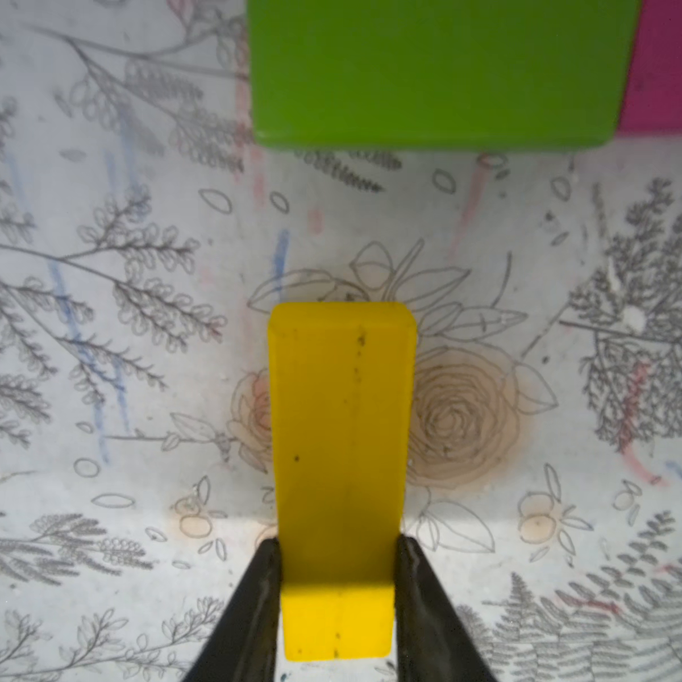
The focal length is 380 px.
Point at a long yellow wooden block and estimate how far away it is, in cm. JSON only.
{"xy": [341, 349], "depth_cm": 7.6}
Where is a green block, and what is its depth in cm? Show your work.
Pixel: (390, 74)
Edge pixels: (250, 74), (626, 74)
Apparent size = 626 - 250 = 376 px
True size ≈ 6.1 cm
Distance = focal length * true size / apparent size = 380 * 6.1 / 376 = 6.2 cm
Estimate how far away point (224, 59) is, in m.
0.07
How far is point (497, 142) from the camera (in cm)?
6.5
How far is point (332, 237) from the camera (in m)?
0.08
